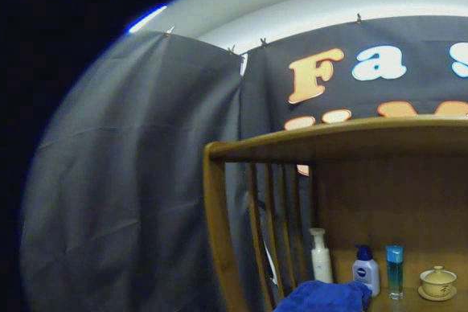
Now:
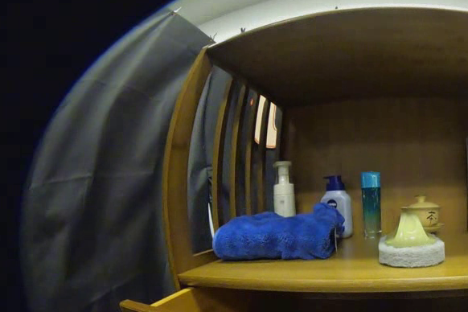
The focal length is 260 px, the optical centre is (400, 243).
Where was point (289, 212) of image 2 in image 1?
[326, 278]
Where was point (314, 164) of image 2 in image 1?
[345, 225]
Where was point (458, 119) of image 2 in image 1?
out of view
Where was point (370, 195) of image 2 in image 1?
[393, 266]
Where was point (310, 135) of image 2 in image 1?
[341, 195]
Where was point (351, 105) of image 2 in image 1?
[377, 164]
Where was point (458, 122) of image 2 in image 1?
out of view
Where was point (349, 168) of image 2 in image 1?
[377, 229]
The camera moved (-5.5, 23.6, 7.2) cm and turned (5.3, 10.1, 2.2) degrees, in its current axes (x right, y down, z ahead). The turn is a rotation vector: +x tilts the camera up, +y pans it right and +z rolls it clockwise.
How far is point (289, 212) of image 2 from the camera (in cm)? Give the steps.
In image 1: (326, 278)
Lens distortion: too large to triangulate
Depth by eye ≈ 51.6 cm
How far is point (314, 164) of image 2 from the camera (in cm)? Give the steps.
In image 1: (345, 225)
Lens distortion: too large to triangulate
Depth by eye ≈ 59.0 cm
